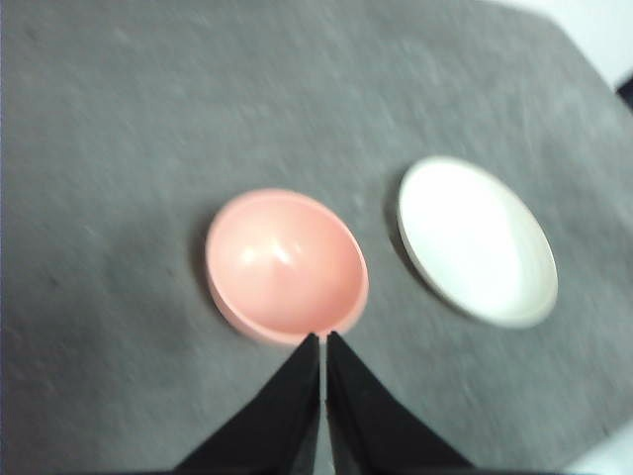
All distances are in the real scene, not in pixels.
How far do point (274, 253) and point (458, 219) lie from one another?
236 mm

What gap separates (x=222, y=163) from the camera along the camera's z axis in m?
0.406

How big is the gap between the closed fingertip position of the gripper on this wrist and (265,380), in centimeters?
21.8

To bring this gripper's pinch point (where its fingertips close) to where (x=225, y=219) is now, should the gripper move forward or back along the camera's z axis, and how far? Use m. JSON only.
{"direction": "forward", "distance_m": 0.190}

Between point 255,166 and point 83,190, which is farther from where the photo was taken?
point 255,166

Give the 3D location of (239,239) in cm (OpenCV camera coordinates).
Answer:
(-6.4, 0.1, 34.2)

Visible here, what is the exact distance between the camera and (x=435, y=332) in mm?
413

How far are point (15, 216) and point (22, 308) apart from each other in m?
0.068

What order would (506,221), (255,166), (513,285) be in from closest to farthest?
(255,166)
(513,285)
(506,221)

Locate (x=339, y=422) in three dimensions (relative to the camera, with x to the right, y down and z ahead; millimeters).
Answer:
(3, 40, 98)

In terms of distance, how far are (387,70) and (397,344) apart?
15.31 inches

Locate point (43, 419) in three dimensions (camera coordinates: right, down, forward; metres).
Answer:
(-0.159, 0.103, 0.255)

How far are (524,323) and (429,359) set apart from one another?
14.4cm

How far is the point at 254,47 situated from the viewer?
1.675 feet

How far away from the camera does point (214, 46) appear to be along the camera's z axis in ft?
1.583

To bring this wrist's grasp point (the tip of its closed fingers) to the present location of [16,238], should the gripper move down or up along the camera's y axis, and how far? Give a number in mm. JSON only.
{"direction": "up", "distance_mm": 29}

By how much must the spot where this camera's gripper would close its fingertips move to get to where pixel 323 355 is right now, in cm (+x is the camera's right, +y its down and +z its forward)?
(-0.1, 5.8, 21.2)

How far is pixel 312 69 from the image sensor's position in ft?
1.759

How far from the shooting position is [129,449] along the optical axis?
26.6cm

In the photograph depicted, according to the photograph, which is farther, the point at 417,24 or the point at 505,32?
the point at 505,32

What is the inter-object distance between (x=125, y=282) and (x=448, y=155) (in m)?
0.415

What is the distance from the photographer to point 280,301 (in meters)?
0.355

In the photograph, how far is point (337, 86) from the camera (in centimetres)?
54.2

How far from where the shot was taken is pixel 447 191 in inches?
20.51

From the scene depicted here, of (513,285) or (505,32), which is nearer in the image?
(513,285)

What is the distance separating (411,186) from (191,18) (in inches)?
11.82

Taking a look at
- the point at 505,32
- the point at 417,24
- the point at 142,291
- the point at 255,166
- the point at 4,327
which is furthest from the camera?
the point at 505,32
